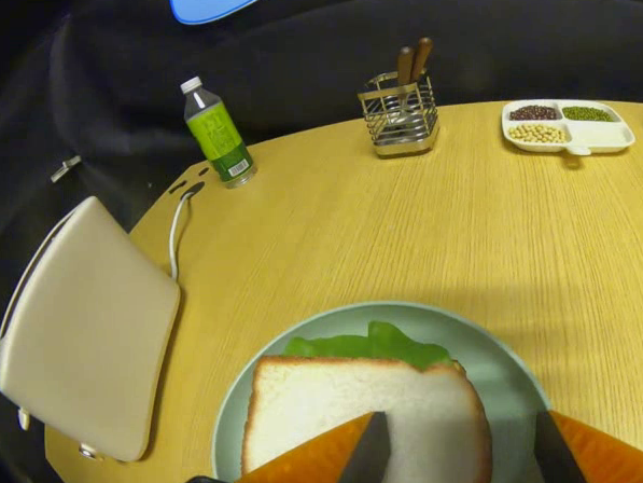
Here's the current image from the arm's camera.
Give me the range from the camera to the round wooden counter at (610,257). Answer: 0.190 meters, roughly.
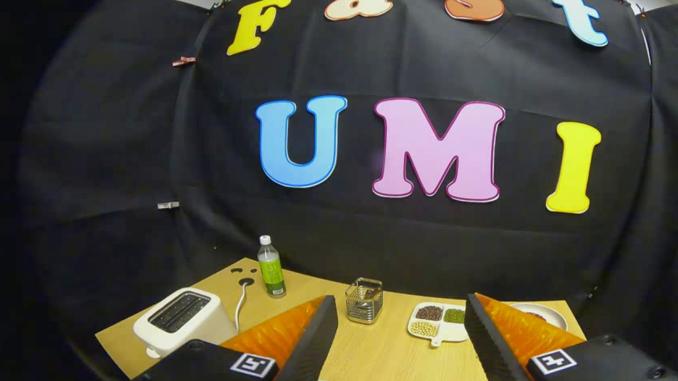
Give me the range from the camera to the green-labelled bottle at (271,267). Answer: 0.701 meters, roughly.
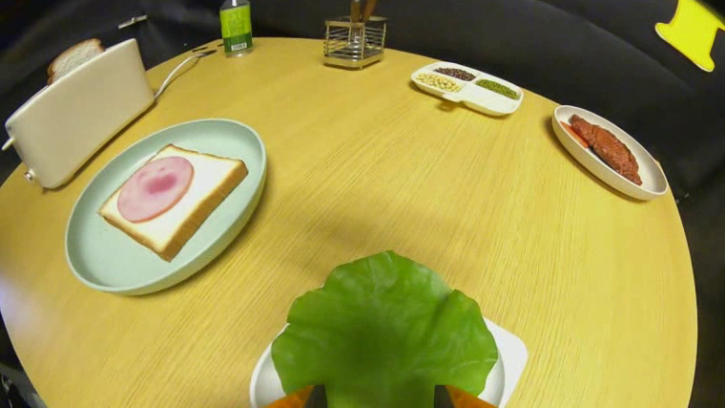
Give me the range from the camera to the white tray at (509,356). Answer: 0.160 meters, roughly.
